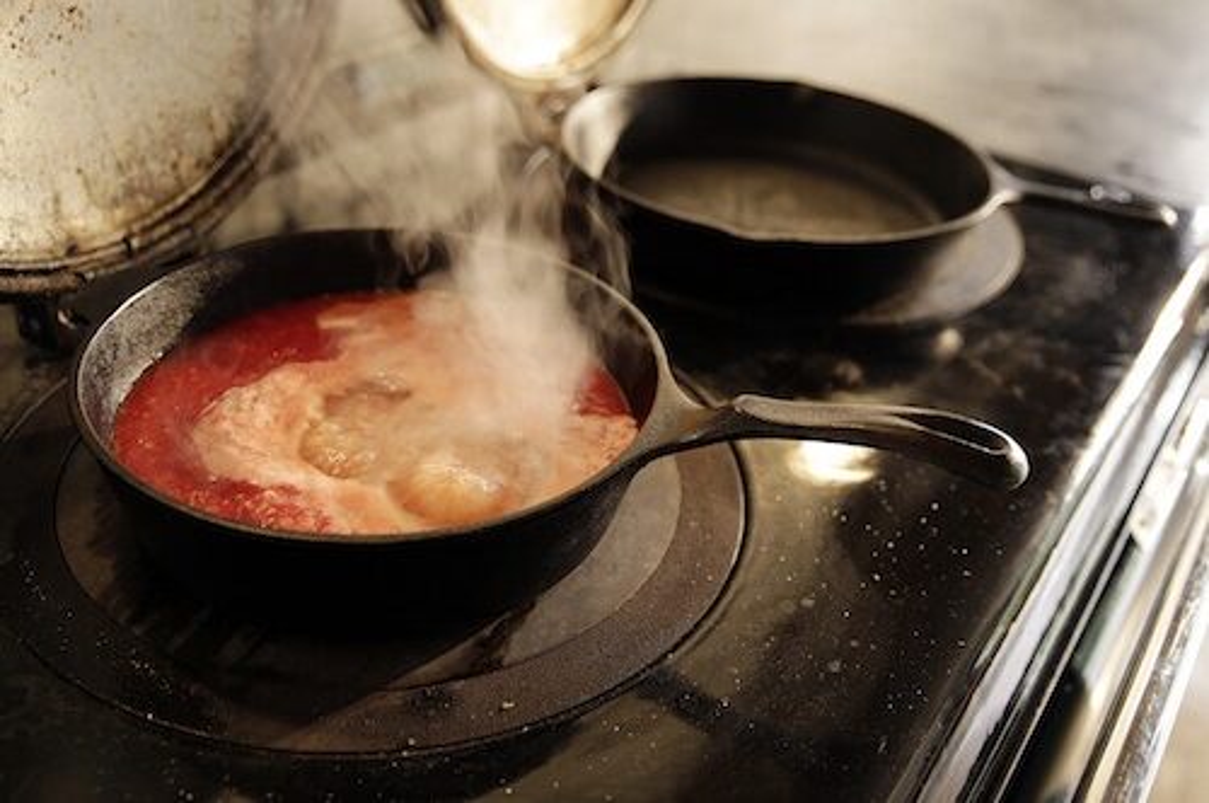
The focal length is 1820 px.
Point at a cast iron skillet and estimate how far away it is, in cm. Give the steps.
Location: (470, 550)
Opposite edges: (85, 434), (1021, 463)
Apparent size = sqrt((1021 - 85)^2 + (463 - 434)^2) = 936 px
Physical size: about 40.3 cm
Distance = focal length * physical size / apparent size = 1820 * 40.3 / 936 = 78.4 cm
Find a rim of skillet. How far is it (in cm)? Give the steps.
Location: (368, 538)
Opposite edges: (68, 402), (649, 422)
Apparent size = sqrt((649 - 68)^2 + (422 - 402)^2) = 581 px
Physical size: about 24.2 cm
Distance = focal length * physical size / apparent size = 1820 * 24.2 / 581 = 75.8 cm
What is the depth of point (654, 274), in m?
1.04
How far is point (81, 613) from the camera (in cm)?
78.7
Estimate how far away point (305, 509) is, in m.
0.79
